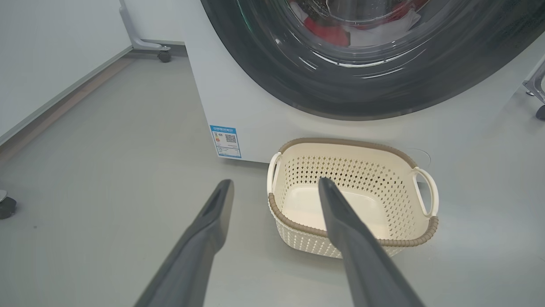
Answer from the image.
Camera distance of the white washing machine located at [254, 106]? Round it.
That's 19 inches.
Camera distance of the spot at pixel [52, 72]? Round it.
That's 26 inches.
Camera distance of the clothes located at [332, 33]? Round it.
That's 15 inches.
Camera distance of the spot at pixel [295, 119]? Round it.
That's 19 inches.
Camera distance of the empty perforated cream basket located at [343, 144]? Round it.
That's 19 inches.
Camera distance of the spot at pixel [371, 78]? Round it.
That's 15 inches.
